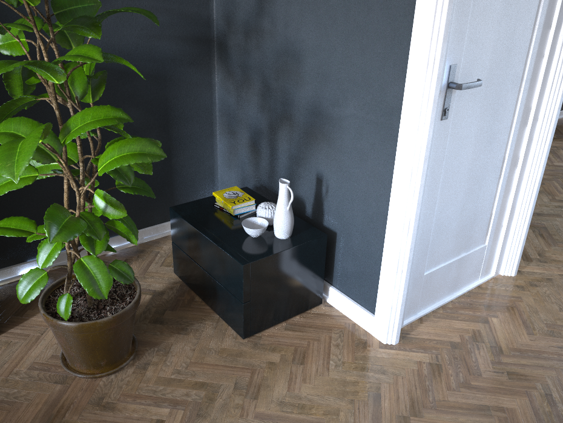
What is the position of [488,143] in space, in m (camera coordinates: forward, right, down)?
(2.37, 0.92, -0.30)

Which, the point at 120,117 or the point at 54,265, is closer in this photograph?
the point at 120,117

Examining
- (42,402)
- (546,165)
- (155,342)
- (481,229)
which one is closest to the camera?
(42,402)

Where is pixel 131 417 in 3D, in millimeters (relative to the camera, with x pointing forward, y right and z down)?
(1946, -543, 746)

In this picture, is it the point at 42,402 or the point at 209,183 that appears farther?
the point at 209,183

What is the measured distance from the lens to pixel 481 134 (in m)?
2.30

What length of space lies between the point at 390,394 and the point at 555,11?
174cm

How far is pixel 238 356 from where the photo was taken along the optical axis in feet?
7.39

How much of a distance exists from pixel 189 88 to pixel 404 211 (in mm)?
1456

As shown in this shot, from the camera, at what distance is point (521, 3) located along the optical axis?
6.97ft

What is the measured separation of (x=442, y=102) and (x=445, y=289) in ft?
3.29

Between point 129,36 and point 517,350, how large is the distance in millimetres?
2308

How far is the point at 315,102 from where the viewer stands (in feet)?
7.78

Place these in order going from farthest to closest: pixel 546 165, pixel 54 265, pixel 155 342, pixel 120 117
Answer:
pixel 546 165 > pixel 54 265 > pixel 155 342 > pixel 120 117

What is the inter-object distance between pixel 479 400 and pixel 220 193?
146cm

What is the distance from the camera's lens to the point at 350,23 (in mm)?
2092

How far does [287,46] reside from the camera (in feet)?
7.98

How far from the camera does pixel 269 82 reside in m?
2.61

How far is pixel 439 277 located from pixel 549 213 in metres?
1.52

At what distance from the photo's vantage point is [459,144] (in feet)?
7.30

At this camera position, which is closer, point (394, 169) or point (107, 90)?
point (394, 169)

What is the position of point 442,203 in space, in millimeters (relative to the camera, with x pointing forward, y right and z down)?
(2317, 699, -35)

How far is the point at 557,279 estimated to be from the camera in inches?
112
